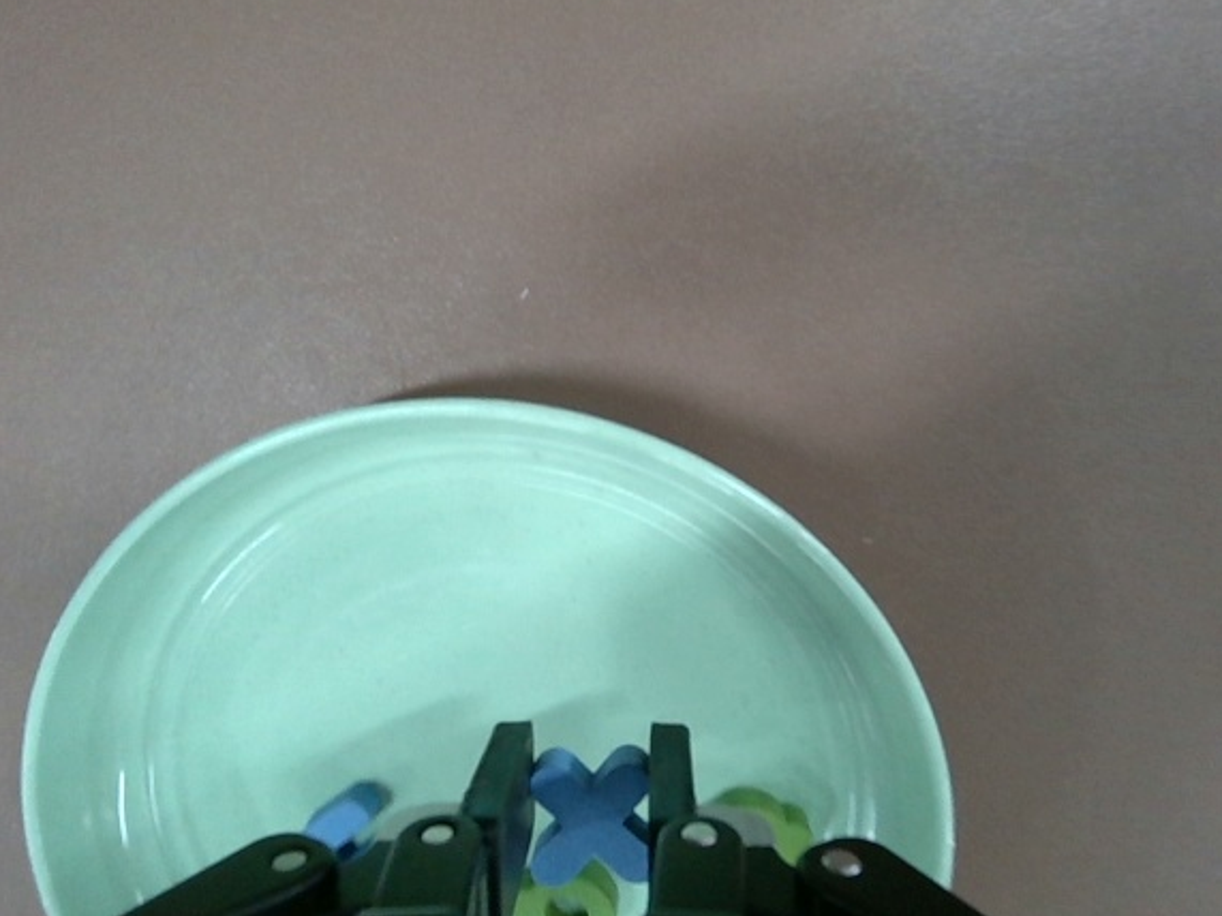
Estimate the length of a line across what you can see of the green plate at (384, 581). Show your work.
Actual span ≈ 17.4 cm
Edge pixels: (37, 684), (889, 628)
Apparent span = √((889 − 37)² + (684 − 628)²) = 854 px
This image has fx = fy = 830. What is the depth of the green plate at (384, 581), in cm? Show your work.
Depth = focal length × actual span / apparent span = 830 × 17.4 / 854 = 16.9 cm
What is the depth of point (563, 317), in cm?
17.8
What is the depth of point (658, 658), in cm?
19.0
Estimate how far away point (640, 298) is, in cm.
17.6
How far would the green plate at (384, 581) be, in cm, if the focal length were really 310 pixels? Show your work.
Depth = focal length × actual span / apparent span = 310 × 17.4 / 854 = 6.3 cm
